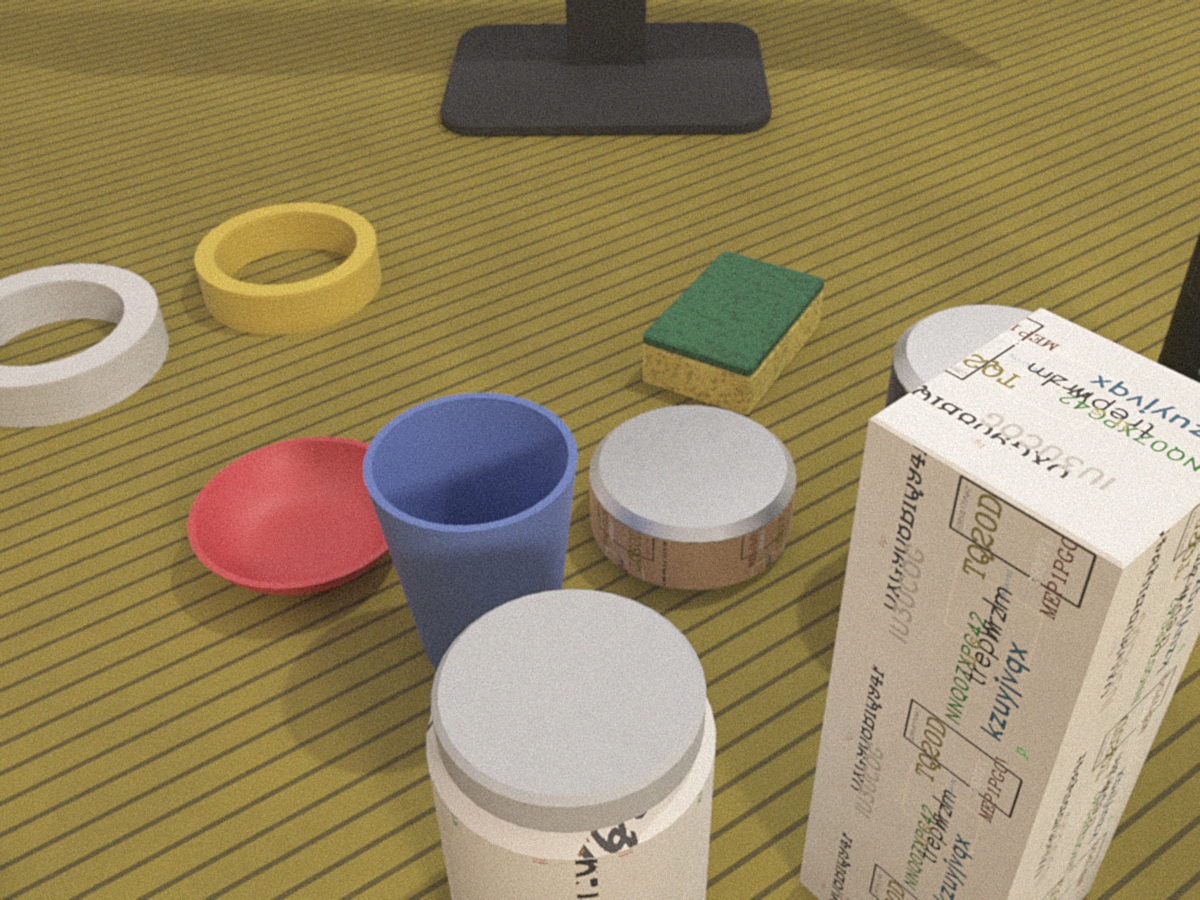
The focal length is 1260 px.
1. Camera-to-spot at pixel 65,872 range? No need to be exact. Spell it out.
Four hundred nineteen millimetres.
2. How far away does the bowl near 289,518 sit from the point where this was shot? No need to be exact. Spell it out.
Five hundred forty-three millimetres.
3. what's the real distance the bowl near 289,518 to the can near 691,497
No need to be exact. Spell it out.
One hundred seventy-five millimetres.
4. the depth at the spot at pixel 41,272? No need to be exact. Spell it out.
Six hundred sixty-two millimetres.
